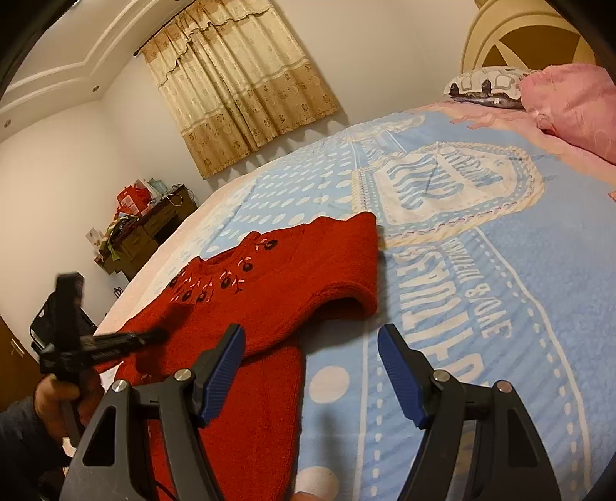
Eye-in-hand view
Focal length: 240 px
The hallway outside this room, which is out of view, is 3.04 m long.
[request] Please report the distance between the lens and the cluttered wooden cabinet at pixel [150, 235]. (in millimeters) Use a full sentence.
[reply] From where the picture was taken, the cluttered wooden cabinet at pixel [150, 235] is about 1733 mm away.
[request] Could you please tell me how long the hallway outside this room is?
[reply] The hallway is 3.04 m long.
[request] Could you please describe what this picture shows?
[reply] A wide-angle view of a bedroom shows a red cloth draped over the edge of a bed with a light blue patterned cover, with gripper jaws in the foreground and a hand holding another dark device at the left.
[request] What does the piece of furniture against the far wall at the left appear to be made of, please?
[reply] It appears to be made of dark wood.
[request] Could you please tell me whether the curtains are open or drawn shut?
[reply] The curtains are drawn shut.
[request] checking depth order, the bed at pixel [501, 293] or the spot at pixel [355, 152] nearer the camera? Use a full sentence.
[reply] Measured from the camera, the closer of the bed at pixel [501, 293] and the spot at pixel [355, 152] is the bed at pixel [501, 293].
